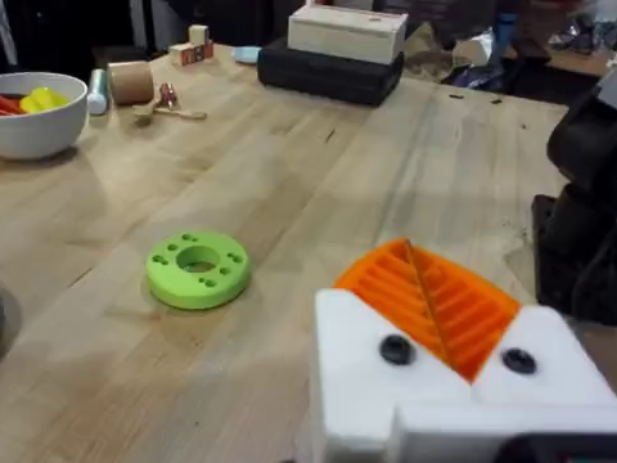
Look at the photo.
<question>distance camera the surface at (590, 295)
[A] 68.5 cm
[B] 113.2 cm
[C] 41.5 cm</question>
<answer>[C] 41.5 cm</answer>
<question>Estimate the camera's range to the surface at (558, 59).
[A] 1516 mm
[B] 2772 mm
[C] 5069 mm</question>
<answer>[A] 1516 mm</answer>
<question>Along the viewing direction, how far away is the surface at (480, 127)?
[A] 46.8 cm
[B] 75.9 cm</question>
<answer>[B] 75.9 cm</answer>
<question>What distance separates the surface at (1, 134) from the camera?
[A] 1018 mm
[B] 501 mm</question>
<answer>[B] 501 mm</answer>
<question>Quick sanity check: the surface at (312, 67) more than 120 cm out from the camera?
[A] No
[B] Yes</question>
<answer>[A] No</answer>
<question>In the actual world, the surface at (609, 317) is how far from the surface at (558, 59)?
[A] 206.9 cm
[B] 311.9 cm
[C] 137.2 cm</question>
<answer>[C] 137.2 cm</answer>
